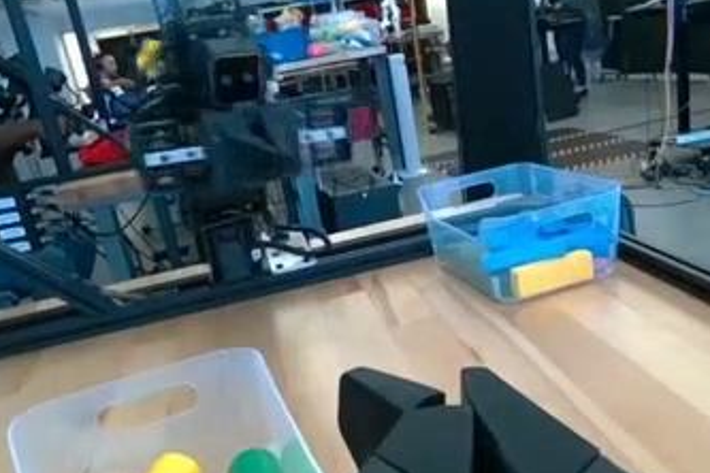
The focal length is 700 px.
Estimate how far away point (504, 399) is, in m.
0.09
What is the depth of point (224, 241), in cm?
73.3
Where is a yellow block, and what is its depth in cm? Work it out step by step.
Pixel: (546, 275)
Edges: (511, 285), (594, 262)
Size in pixels = √((594 − 511)² + (285 − 262)²) = 86 px
Physical size ≈ 8.1 cm
Distance = focal length × physical size ÷ size in pixels = 700 × 8.1 ÷ 86 = 65.9 cm
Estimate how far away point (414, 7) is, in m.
4.71
